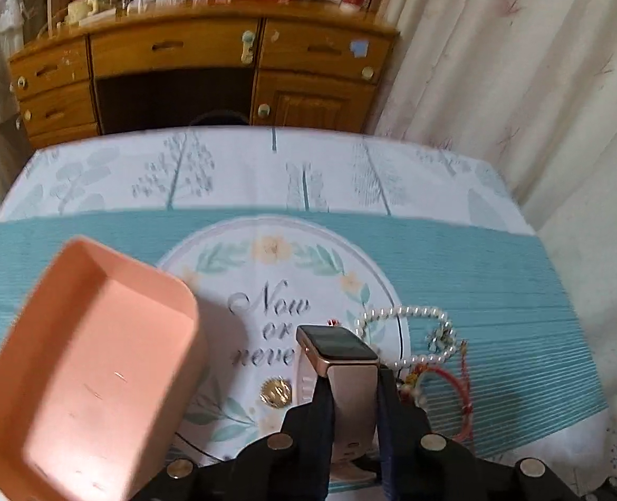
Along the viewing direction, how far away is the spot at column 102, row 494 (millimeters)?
I'd estimate 126 millimeters.
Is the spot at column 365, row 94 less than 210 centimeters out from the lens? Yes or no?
yes
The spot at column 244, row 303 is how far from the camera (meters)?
0.226 meters from the camera.
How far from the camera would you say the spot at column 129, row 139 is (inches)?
Somewhere near 13.1 inches.
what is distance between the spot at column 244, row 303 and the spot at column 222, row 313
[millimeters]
It comes to 18 millimeters.
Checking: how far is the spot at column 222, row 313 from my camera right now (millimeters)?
Approximately 219 millimeters.
